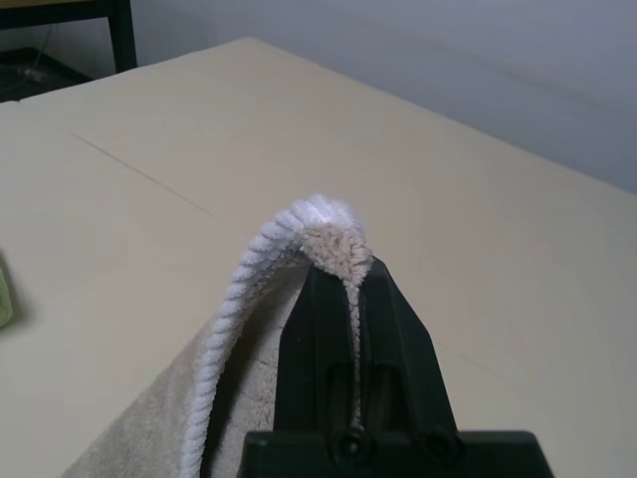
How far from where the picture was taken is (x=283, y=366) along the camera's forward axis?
0.083 m

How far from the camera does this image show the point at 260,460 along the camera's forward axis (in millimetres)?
57

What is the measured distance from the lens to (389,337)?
0.089 metres

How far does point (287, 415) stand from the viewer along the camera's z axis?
0.240 feet

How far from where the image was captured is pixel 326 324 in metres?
0.092

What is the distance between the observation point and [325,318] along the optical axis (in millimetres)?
94

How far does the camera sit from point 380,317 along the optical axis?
0.095 metres

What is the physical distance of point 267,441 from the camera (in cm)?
6.0

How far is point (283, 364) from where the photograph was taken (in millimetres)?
84
